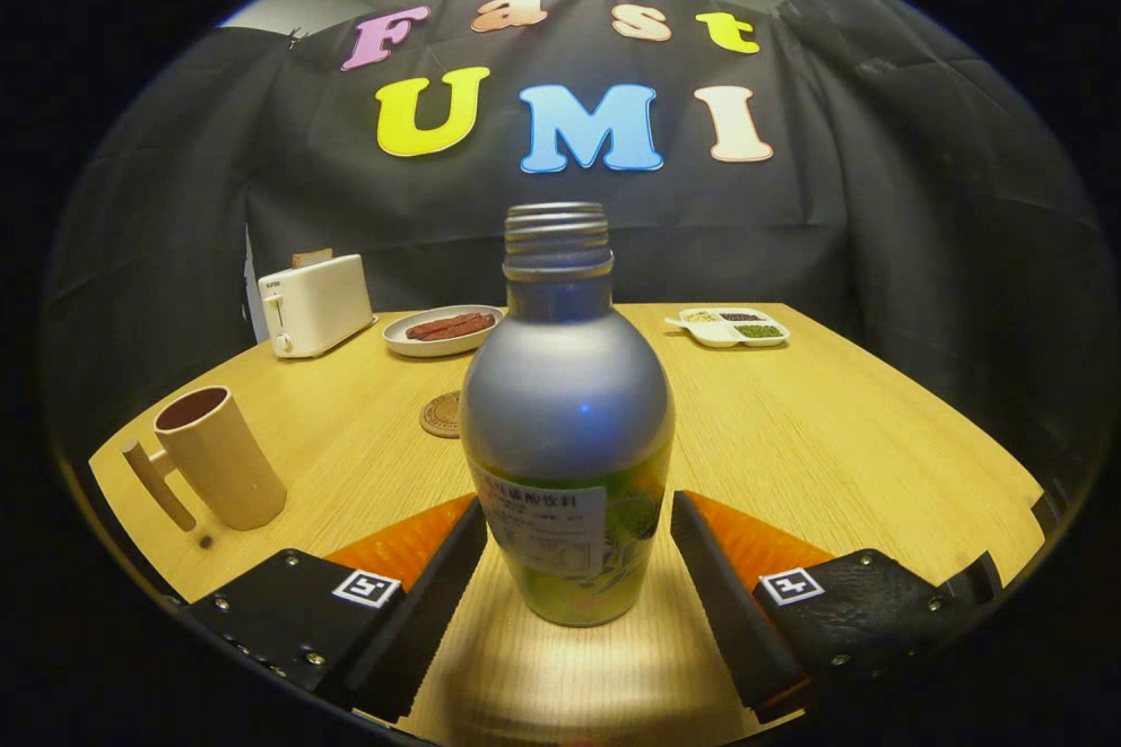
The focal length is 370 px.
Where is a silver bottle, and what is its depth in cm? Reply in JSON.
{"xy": [568, 419], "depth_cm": 8.6}
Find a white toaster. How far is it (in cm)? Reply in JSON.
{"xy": [312, 304], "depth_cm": 47.2}
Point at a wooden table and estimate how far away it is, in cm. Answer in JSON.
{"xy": [846, 442], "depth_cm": 24.0}
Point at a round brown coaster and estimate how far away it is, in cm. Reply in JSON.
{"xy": [441, 413], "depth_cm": 33.3}
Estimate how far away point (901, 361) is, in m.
0.50
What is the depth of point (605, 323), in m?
0.10
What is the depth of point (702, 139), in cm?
64.9
